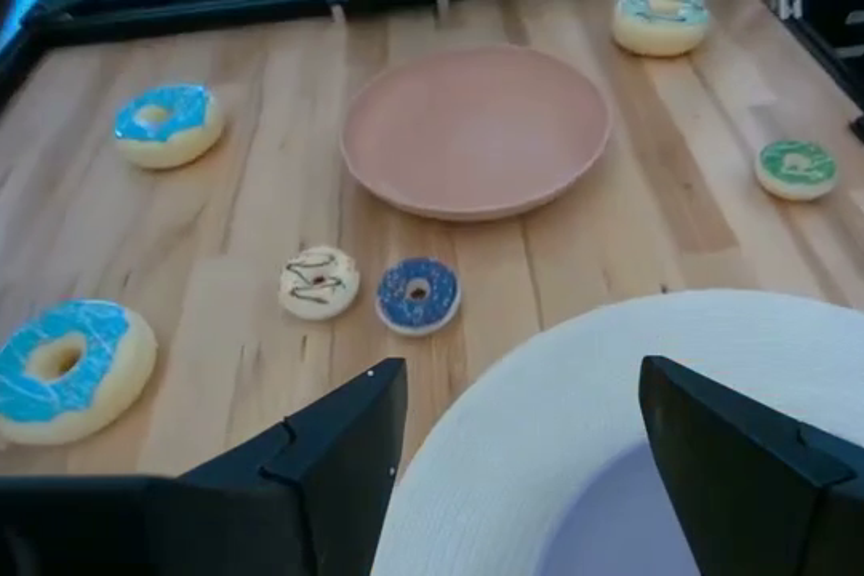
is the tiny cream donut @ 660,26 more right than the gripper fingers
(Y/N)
Y
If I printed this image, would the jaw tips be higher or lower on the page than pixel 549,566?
higher
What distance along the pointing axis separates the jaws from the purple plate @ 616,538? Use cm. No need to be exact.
7
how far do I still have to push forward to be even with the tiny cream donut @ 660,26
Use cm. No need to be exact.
38
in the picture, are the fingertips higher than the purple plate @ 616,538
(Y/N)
Y
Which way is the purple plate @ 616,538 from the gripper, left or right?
right
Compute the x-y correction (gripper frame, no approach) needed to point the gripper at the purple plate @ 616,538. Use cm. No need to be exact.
5 to the right, 12 down
